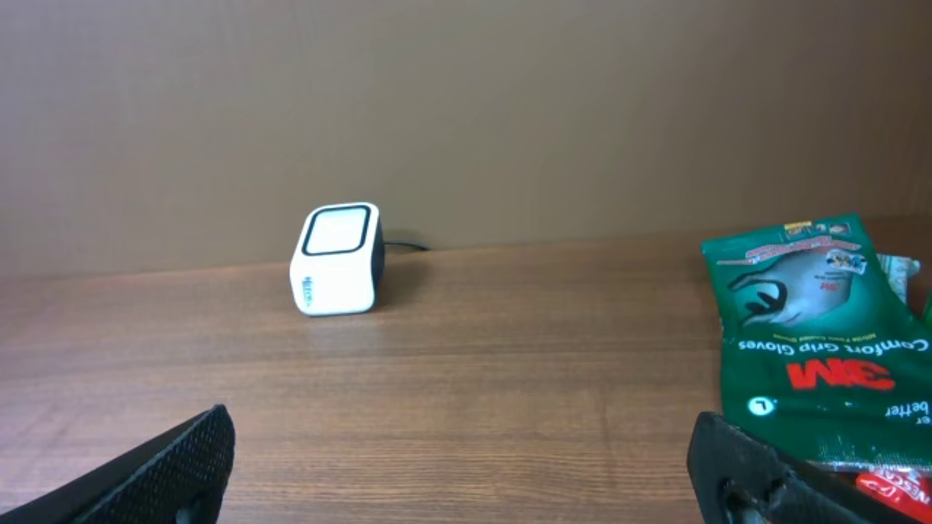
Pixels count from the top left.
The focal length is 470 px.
Relative to where the hand is now, is the teal packet at (826, 355) left or right?
A) left B) right
B
What is the depth value of the teal packet at (826, 355)?
A) 8.8 cm B) 17.4 cm C) 34.4 cm D) 68.2 cm
C
